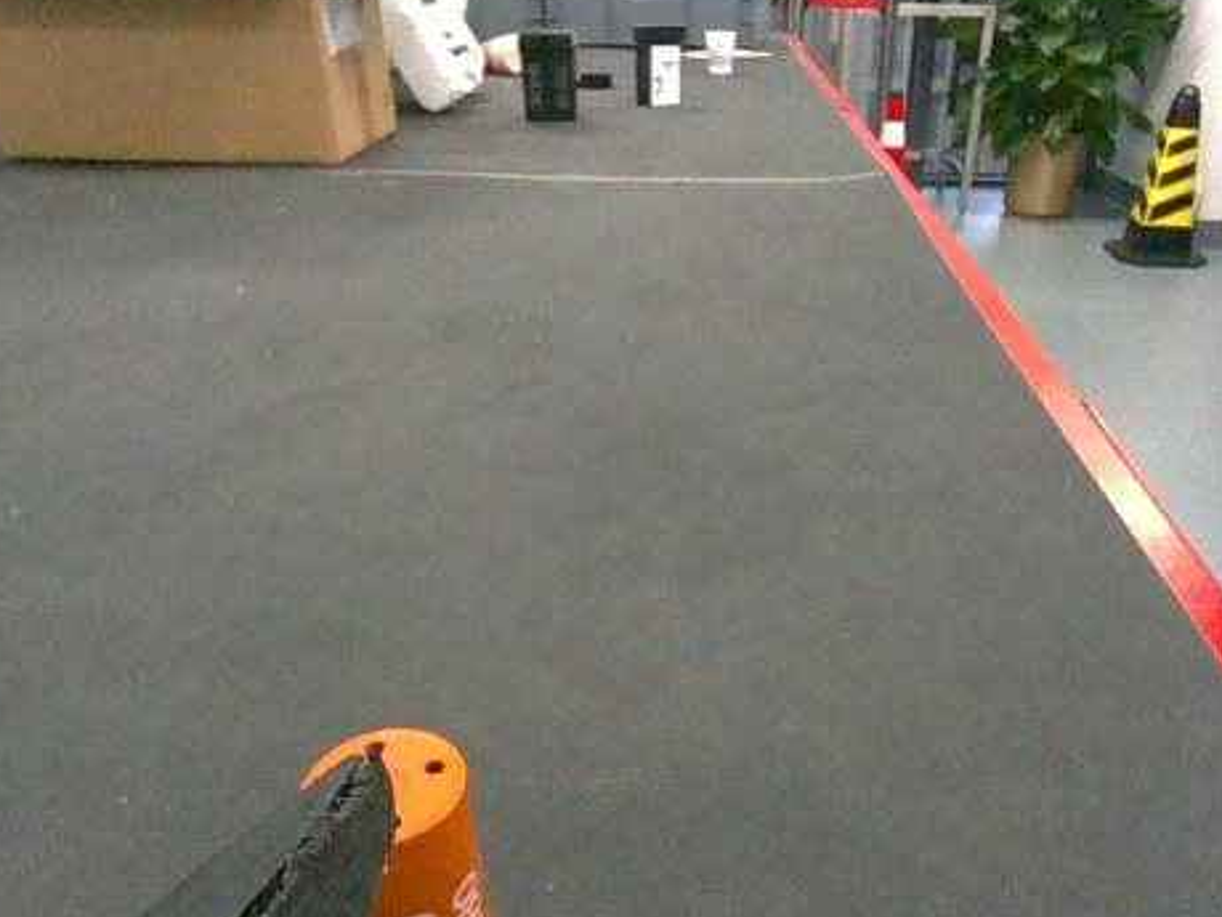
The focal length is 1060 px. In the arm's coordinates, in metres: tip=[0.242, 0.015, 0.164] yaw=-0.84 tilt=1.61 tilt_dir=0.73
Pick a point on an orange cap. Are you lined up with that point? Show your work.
Orange cap: at (423, 886)
Where the gripper would land if lowered straight down: below the image
Offset right in the image ≈ -0.085 m
Offset up in the image ≈ 0.127 m
Image right, in the arm's axes = (cos(yaw), sin(yaw)) = (cos(-0.84), sin(-0.84)) = (0.667, -0.745)
Image up, in the arm's axes = (-sin(yaw), cos(yaw)) = (0.745, 0.667)
Move = offset right × image right + offset up × image up = -0.085 × (0.667, -0.745) + 0.127 × (0.745, 0.667) = (0.038, 0.148) m
New position = tip + move = (0.242, 0.015) + (0.038, 0.148) = (0.280, 0.163) m
Distance to move = √(0.038² + 0.148²) = 0.153 m
Lined up (within 0.02 m)? 0.153 ≥ 0.02, so no
